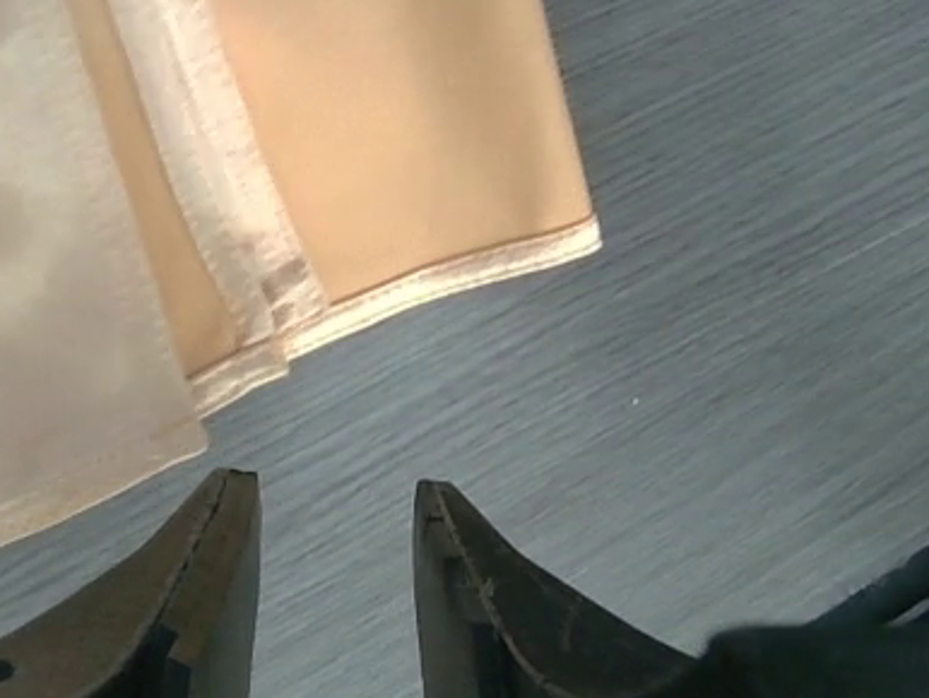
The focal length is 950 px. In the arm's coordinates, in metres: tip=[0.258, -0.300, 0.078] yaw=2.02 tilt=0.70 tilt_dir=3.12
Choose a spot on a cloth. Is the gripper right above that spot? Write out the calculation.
Cloth: at (39, 116)
Going straight down, the gripper lands at: (232, 395)
Offset right in the picture ≈ -0.036 m
Offset up in the picture ≈ 0.057 m
Picture right, in the arm's axes = (cos(yaw), sin(yaw)) = (cos(2.02), sin(2.02)) = (-0.434, 0.901)
Picture up, in the arm's axes = (-sin(yaw), cos(yaw)) = (-0.901, -0.434)
Move = offset right × picture right + offset up × picture up = -0.036 × (-0.434, 0.901) + 0.057 × (-0.901, -0.434) = (-0.036, -0.057) m
Goal = tip + move = (0.258, -0.300) + (-0.036, -0.057) = (0.222, -0.357) m
Length of the move = √((-0.036)² + (-0.057)²) = 0.067 m
Lined up (within 0.02 m)? 0.067 ≥ 0.02, so no
